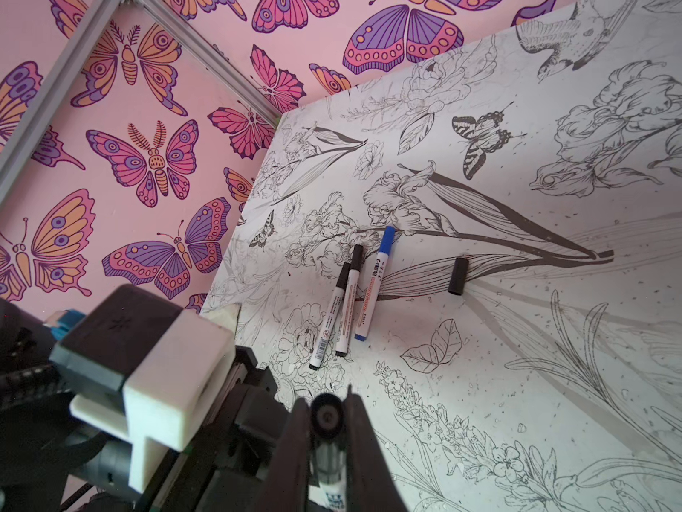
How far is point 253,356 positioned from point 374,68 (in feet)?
1.721

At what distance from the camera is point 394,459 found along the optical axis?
0.924 feet

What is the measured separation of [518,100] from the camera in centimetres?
33.0

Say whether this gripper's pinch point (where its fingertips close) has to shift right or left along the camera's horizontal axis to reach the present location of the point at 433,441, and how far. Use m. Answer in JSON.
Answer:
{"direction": "right", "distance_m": 0.089}

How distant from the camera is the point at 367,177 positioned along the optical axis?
17.46 inches

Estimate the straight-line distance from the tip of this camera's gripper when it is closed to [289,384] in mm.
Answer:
332

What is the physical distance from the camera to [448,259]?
1.041 feet

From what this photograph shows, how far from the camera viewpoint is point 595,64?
29.2 centimetres

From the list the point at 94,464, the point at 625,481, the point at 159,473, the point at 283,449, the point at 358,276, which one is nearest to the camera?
the point at 283,449

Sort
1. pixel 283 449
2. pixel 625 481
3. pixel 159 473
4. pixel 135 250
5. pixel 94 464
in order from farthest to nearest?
1. pixel 135 250
2. pixel 625 481
3. pixel 94 464
4. pixel 159 473
5. pixel 283 449

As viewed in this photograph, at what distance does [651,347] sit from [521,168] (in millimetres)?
172

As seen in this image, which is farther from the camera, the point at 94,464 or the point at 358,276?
the point at 358,276

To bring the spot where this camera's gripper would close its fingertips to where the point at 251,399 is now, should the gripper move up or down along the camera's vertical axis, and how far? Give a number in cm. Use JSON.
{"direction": "down", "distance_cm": 2.2}

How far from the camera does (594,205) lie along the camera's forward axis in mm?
254

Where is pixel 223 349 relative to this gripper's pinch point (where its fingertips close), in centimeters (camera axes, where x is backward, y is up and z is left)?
(-0.4, 1.8, 3.5)

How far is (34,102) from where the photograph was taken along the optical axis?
1.487 feet

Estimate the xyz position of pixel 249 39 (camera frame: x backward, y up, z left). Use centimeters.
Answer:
(-57.4, 41.8, 18.9)

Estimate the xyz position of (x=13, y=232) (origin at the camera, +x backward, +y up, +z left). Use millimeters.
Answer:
(-475, 39, 579)

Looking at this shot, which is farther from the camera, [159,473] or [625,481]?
[625,481]

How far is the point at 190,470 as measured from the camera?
0.129 metres

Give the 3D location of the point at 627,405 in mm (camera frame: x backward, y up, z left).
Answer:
(-204, -92, -189)

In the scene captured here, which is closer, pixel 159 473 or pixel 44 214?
pixel 159 473

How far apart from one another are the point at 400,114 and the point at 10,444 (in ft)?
1.615

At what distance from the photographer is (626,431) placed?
201 millimetres

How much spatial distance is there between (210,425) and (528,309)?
0.256 m

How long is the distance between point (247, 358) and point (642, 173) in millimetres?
328

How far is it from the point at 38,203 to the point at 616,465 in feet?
2.670
